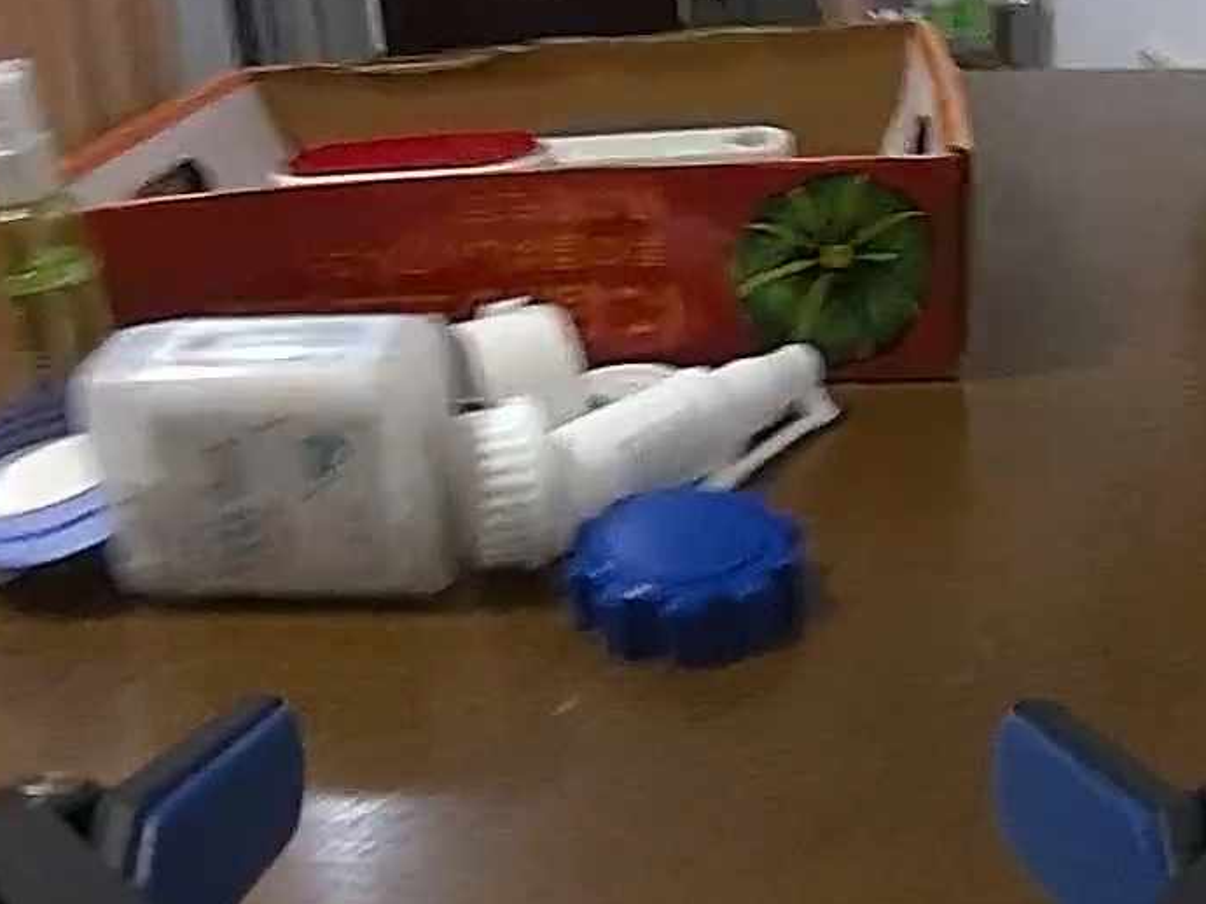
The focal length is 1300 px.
hey, in this photo is the white tube on the left or right side of the white bottle at (x=270, y=462)? Answer: Right
with the white tube as reference, is the blue cap at (x=689, y=576) up or down in the image Answer: Down
Keeping the white tube where it is, which way must the green spray bottle at (x=34, y=235) be moved to reach it, right or left? Answer: Right
In terms of the image's left and right, which way does the green spray bottle at (x=34, y=235) go to reach the red cardboard box at (x=549, y=235)? Answer: Right
